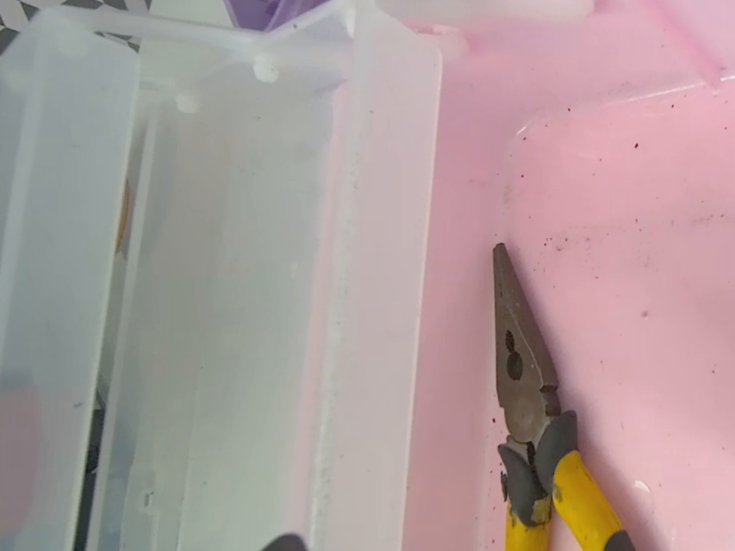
As for the surface at (674,232) and the surface at (467,535), the farther away is the surface at (467,535).
As for the surface at (676,331) and the surface at (507,291), the farther away is the surface at (507,291).
The distance separating the surface at (629,90) and the surface at (467,535) is roughly 16 cm.
